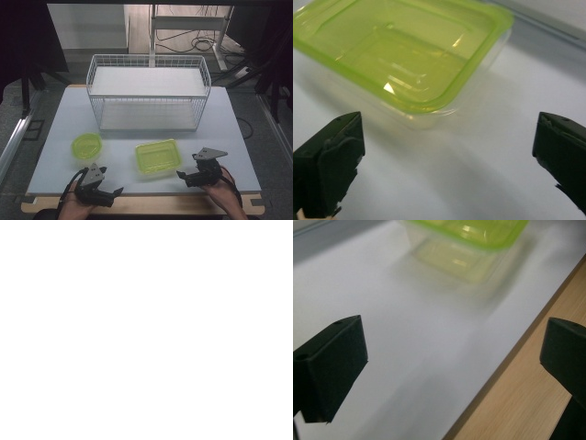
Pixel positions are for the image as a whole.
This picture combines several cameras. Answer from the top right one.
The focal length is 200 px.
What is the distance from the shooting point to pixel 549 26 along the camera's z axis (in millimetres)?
207

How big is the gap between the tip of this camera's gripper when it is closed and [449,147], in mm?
43

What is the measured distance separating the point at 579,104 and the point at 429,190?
0.138 meters

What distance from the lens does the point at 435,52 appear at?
0.200 metres

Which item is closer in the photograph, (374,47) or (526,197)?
(526,197)

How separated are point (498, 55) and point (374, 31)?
135mm

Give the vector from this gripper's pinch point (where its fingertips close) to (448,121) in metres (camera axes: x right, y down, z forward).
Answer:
(0.003, 0.003, 0.048)

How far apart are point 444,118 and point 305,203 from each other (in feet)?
0.372

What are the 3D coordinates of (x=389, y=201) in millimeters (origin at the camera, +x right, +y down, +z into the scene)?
(-33, 60, 130)

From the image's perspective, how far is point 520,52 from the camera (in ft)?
0.652

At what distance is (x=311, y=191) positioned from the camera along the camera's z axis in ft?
0.198

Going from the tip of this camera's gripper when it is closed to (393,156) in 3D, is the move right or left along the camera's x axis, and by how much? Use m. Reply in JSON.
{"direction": "left", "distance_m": 0.038}

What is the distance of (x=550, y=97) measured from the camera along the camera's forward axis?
171 mm

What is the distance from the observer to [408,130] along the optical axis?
0.157 meters

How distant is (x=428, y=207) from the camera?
0.128m

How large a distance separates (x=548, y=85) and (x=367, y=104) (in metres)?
0.158

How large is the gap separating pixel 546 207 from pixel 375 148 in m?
0.123

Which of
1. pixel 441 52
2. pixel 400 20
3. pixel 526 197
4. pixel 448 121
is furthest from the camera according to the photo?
pixel 400 20

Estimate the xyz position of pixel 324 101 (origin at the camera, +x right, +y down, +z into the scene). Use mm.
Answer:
(-102, -8, 172)

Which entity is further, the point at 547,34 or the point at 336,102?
the point at 547,34

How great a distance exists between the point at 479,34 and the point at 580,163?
175mm

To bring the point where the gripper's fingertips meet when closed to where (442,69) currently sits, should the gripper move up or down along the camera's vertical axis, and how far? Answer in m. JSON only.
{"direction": "up", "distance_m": 0.045}

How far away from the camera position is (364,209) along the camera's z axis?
0.128 metres

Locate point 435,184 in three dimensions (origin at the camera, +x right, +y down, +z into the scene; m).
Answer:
(-0.003, 0.051, 0.136)

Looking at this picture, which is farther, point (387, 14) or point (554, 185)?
point (387, 14)

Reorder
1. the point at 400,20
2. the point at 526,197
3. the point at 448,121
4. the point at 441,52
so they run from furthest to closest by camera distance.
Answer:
1. the point at 400,20
2. the point at 441,52
3. the point at 448,121
4. the point at 526,197

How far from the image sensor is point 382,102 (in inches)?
6.71
